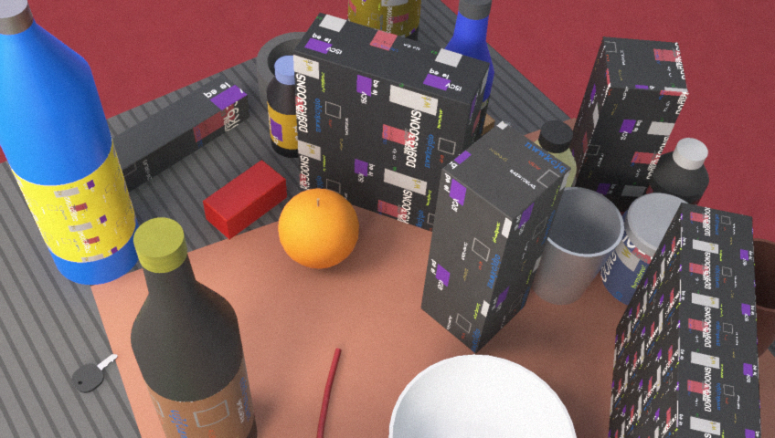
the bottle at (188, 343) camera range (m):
0.58
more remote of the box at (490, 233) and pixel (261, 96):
pixel (261, 96)
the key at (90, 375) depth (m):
0.79
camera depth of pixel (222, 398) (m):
0.64
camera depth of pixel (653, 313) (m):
0.70
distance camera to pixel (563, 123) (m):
0.81
